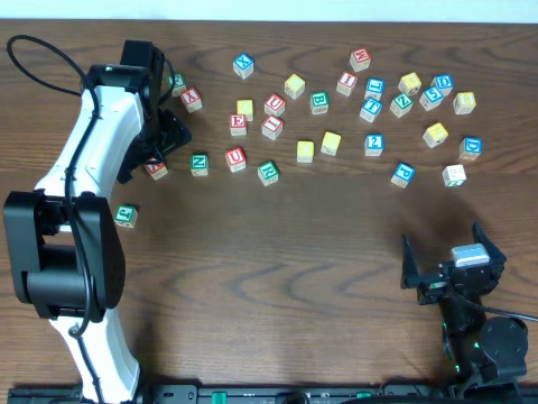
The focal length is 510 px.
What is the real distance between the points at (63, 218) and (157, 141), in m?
0.290
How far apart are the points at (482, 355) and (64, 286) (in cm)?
47.5
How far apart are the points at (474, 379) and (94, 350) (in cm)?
45.9
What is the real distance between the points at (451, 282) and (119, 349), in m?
0.444
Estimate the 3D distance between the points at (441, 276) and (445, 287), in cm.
1.6
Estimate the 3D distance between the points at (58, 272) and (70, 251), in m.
0.024
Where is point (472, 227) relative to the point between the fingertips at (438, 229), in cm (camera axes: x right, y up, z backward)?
4.7, 0.4, 0.9
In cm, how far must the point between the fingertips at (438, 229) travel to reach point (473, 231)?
4.9
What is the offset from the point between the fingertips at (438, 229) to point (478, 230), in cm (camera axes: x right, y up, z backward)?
4.8, 0.0, 2.5
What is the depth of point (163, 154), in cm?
80.9
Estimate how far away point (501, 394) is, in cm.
64.0
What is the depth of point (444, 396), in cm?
70.2
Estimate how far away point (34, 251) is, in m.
0.485
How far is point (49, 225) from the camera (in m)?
0.518
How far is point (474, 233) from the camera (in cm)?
75.5
